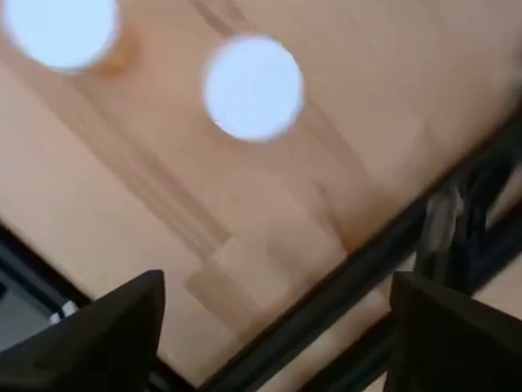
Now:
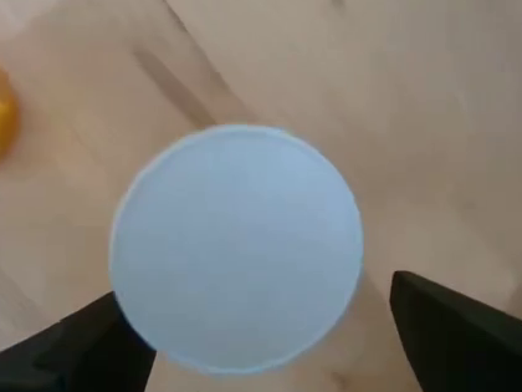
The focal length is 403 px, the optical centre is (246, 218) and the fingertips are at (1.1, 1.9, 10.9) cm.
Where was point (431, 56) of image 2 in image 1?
out of view
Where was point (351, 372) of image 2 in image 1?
[326, 182]
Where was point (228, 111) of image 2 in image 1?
[242, 27]
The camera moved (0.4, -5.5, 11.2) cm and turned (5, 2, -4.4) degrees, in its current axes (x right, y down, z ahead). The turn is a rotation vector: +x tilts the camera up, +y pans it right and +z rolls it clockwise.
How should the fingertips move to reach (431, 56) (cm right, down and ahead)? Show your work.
In image 1: out of view, so can't triangulate
Estimated depth ≈ 13.8 cm
Right of the camera = (x - centre x) × depth / focal length = (431 - 246) × 13.8 / 403 = 6.3 cm
Down from the camera = (y - centre y) × depth / focal length = (56 - 218) × 13.8 / 403 = -5.5 cm
Offset = (right, down, depth) - fingertips = (6.3, -5.5, 13.8) - (1.1, 1.9, 10.9) = (5.2, -7.4, 2.9) cm
If I closed now, would that point be between the fingertips? no
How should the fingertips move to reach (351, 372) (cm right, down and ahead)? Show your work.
In image 1: (326, 182)
Lens distortion: small
Without the rotation = (326, 182) rotated by (-5, -2, 4.4) degrees = (312, 223)
Shift in y = 223 - 372 = -149 px
Pixels from centre = 223 - 218 = 5 px
Depth = (focal length × move down - pixels from centre × move ahead) / shift = (403 × (-5.5) - 5 × 11.2) / (-149) = (-2216.5 - 56) / (-149) = -2272.5 / (-149) = 15.3 cm
Right of the camera = (x - centre x) × depth / focal length = (351 - 246) × 15.3 / 403 = 4.0 cm
Down from the camera = (y - centre y) × depth / focal length = (372 - 218) × 15.3 / 403 = 5.8 cm
Offset = (right, down, depth) - fingertips = (4.0, 5.8, 15.3) - (1.1, 1.9, 10.9) = (2.9, 3.9, 4.4) cm
If I closed now, would that point be between the fingertips? no
